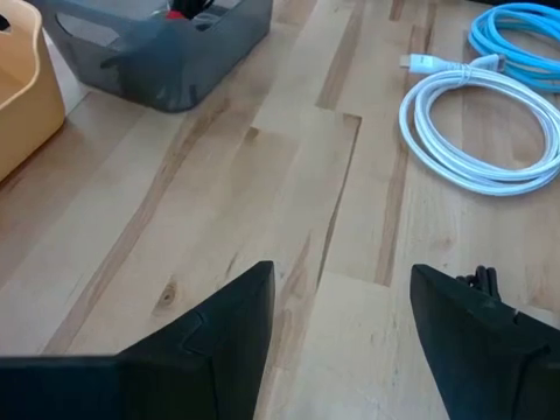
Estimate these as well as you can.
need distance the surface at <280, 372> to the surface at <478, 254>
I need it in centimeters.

15.6cm

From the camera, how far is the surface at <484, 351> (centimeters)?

6.6cm

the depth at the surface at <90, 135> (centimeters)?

30.7cm

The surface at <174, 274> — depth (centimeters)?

23.8cm

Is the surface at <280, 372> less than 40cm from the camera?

Yes

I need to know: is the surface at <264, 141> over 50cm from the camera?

No

